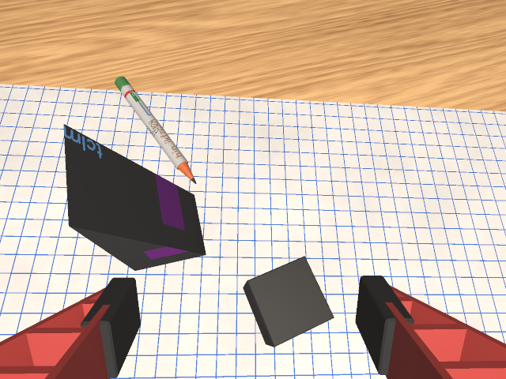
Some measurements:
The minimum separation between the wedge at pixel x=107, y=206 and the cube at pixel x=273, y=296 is 1.2 inches.
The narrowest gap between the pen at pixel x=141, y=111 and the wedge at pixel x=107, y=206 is 0.3 inches.
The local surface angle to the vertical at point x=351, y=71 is 90°.
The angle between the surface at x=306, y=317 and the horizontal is 0°.
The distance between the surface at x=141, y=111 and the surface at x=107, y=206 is 4.8 inches.
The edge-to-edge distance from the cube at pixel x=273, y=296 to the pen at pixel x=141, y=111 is 3.0 inches.
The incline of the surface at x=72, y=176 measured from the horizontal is 66°.
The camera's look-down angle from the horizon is 67°.
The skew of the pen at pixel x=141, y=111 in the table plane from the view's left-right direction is 53°.
